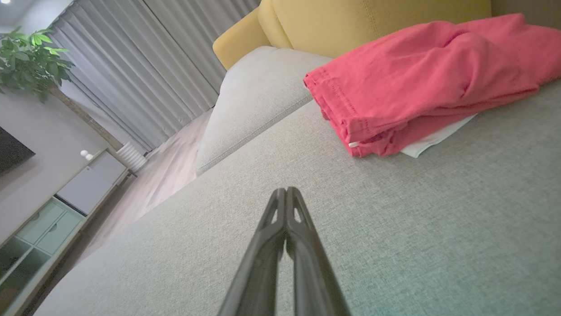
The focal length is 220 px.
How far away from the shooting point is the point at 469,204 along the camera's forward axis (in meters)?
0.138

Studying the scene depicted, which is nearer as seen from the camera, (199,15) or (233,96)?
(233,96)

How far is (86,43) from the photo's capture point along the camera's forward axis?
3010 mm

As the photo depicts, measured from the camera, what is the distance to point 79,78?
10.376 ft

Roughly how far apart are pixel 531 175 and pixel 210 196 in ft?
1.081

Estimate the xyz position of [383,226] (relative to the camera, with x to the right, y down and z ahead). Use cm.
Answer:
(7.5, 4.9, 15.5)

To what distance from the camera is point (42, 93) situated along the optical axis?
2.489 m

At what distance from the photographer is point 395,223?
15.3cm

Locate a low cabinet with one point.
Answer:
(62, 200)

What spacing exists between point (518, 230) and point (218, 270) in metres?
0.224

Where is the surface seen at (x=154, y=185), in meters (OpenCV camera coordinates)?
(-1.174, 0.260, 2.061)

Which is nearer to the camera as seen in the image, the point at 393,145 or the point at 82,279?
the point at 393,145

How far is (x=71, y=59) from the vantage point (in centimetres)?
304.4

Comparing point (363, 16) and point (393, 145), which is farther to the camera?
point (363, 16)

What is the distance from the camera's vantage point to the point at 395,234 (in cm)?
14.8

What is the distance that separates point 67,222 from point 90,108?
2007mm

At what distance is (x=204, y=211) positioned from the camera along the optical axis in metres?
0.299

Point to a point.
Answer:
(286, 190)

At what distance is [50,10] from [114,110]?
4.431 ft
